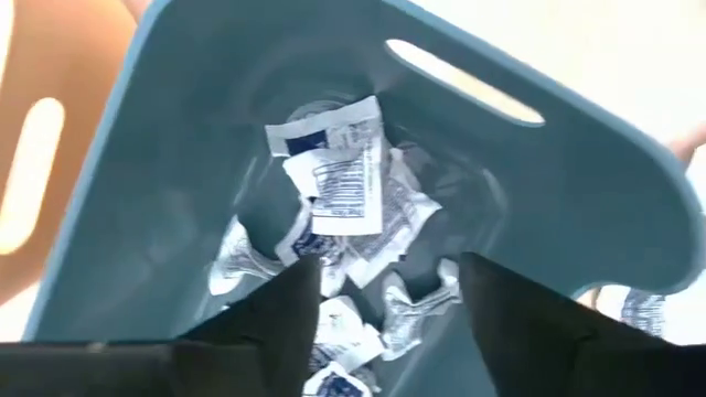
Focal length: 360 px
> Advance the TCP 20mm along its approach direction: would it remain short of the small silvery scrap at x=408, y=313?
yes
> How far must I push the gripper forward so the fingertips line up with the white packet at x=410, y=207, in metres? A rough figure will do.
approx. 0.04m
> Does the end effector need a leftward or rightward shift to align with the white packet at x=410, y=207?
right
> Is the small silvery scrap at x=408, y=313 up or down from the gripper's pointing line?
down
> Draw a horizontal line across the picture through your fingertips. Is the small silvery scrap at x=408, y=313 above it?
no
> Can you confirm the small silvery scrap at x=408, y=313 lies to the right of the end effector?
yes
